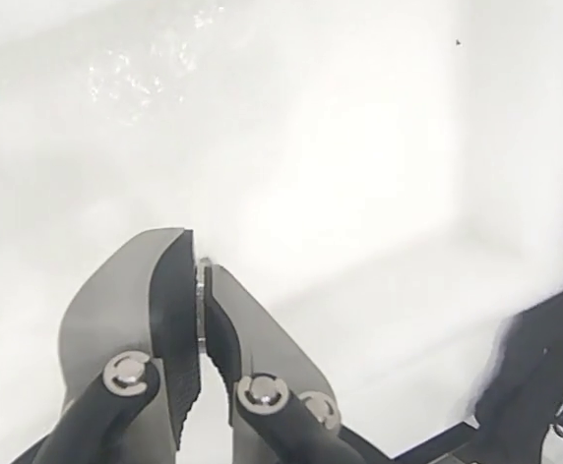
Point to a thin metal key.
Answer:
(202, 305)

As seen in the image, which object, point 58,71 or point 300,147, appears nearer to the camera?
point 58,71

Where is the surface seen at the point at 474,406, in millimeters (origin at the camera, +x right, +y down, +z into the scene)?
(150, 136, 386)

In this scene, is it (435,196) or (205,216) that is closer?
(205,216)

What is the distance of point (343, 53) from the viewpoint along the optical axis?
0.171m

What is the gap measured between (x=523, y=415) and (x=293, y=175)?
0.910ft

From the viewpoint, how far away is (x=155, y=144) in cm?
15.5

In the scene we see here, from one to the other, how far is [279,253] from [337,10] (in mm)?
95

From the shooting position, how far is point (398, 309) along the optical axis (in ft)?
0.851

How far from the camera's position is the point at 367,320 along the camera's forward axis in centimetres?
25.5

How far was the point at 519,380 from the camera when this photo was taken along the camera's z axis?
1.129 ft

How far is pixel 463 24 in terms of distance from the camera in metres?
0.188

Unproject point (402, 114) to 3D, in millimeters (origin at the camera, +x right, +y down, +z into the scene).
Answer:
(46, -46, 197)

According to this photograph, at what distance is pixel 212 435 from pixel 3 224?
172 mm

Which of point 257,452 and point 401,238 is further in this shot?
point 401,238

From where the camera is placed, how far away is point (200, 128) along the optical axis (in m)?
0.160

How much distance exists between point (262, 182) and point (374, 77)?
2.17 inches

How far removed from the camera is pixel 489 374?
362 mm
